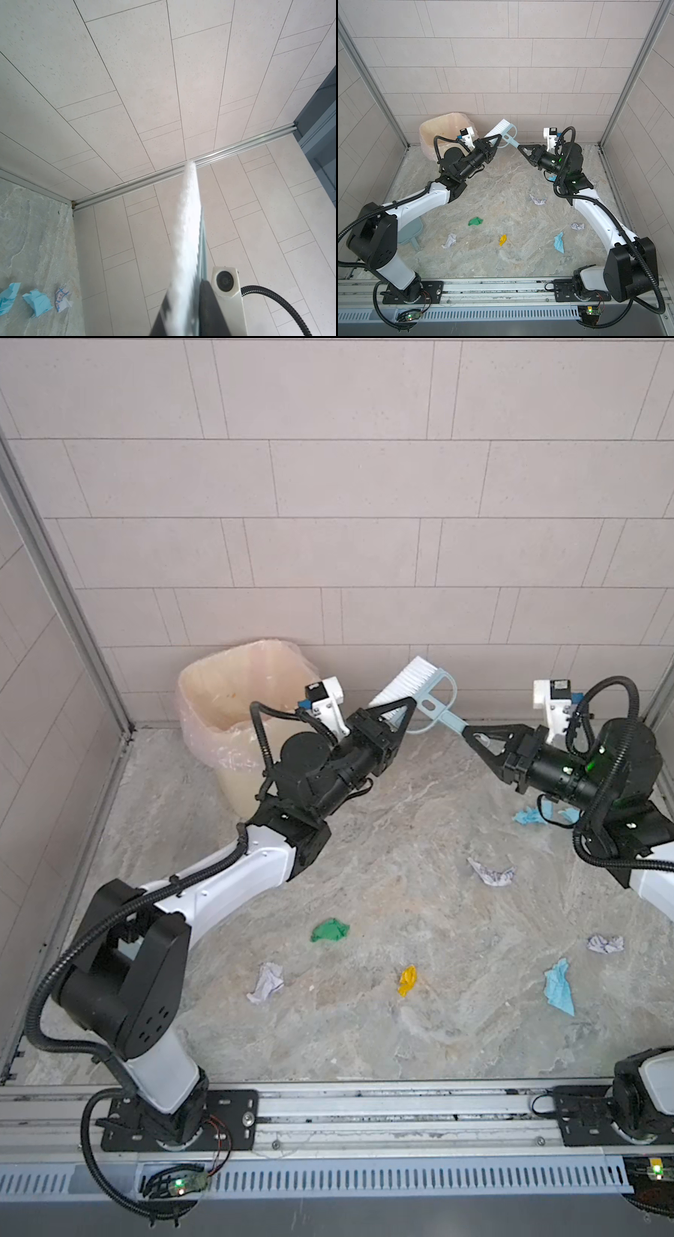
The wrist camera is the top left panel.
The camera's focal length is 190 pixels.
In the camera on the hand, the white bristles at (188, 218) is how much up or down from the gripper center line?
A: down 2.8 cm
B: up 2.8 cm
B
Range to the white bristles at (188, 218)?
A: 19.4 cm
B: 39.2 cm
C: 4.8 cm
D: 9.6 cm
D
